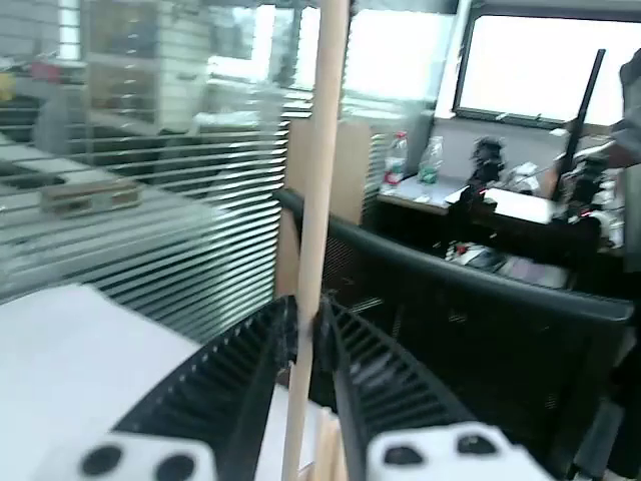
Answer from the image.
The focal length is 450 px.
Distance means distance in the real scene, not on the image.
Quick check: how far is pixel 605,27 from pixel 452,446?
227.7 centimetres
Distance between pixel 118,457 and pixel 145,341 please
55.9 centimetres
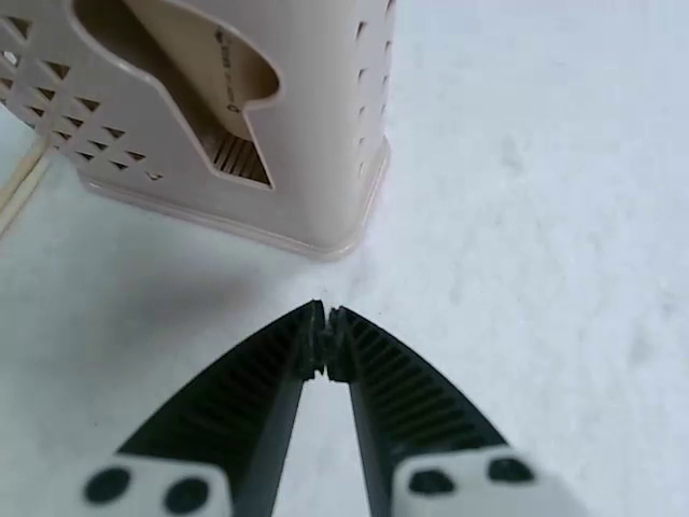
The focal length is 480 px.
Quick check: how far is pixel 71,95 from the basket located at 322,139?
7.8 centimetres
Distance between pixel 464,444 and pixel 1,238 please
23.9 centimetres
